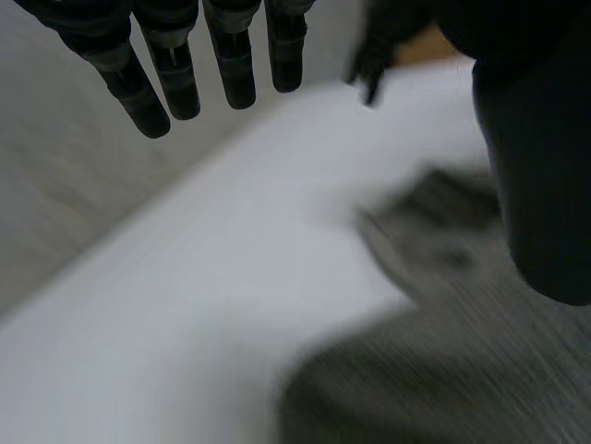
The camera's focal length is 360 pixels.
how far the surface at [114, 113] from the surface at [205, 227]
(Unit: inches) 11.2 inches.
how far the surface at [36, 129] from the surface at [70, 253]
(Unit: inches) 8.0 inches.
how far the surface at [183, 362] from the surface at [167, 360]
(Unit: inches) 0.8 inches.
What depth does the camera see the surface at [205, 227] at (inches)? 21.5 inches.
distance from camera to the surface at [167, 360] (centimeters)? 35.3 centimeters.
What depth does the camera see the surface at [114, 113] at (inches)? 24.9 inches.
